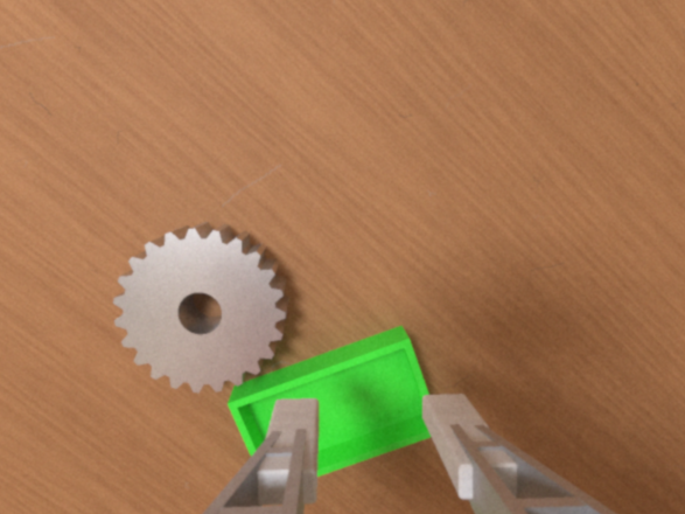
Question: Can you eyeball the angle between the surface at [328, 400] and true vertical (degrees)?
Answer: 90

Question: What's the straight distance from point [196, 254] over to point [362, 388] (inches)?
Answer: 3.3

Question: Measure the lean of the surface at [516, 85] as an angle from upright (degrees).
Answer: 90

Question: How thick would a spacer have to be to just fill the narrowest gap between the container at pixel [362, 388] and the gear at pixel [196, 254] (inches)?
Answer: 0.3

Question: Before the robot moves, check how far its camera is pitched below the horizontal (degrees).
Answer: 79

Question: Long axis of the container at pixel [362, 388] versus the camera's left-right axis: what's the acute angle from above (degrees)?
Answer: 20

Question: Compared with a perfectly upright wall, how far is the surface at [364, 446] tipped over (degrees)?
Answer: 1

